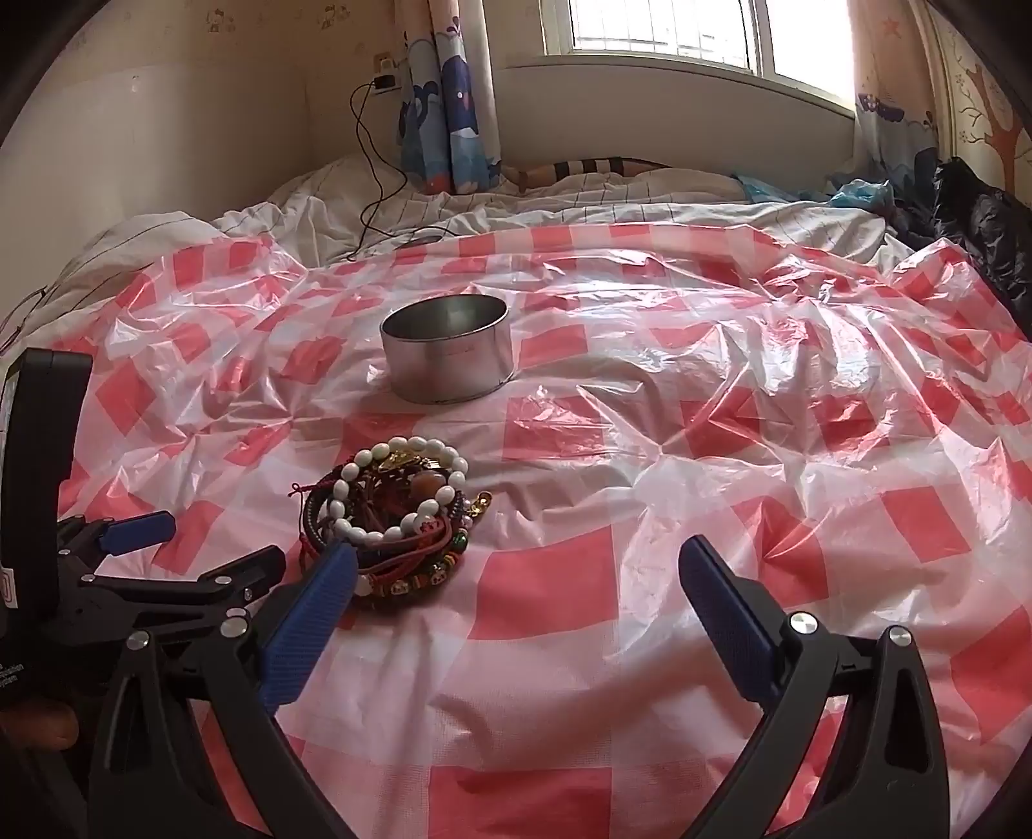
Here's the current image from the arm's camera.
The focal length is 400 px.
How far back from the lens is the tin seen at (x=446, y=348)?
0.251 metres
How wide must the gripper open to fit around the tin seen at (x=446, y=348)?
0.090 metres
